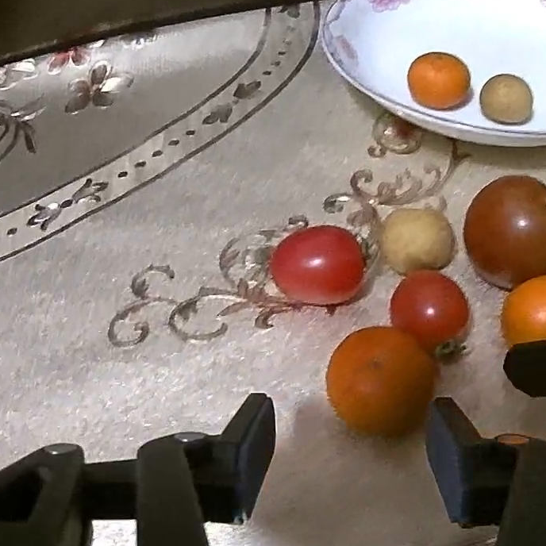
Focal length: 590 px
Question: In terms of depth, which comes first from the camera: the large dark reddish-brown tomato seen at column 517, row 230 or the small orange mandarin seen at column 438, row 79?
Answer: the large dark reddish-brown tomato

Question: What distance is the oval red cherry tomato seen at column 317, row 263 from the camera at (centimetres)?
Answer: 20.9 centimetres

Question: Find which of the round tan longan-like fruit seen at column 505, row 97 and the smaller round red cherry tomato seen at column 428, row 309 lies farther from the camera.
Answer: the round tan longan-like fruit

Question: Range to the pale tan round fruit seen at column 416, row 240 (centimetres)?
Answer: 21.7 centimetres

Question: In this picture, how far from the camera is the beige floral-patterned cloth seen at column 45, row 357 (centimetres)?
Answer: 20.7 centimetres

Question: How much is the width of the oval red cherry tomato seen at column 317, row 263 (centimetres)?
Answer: 3.5 centimetres

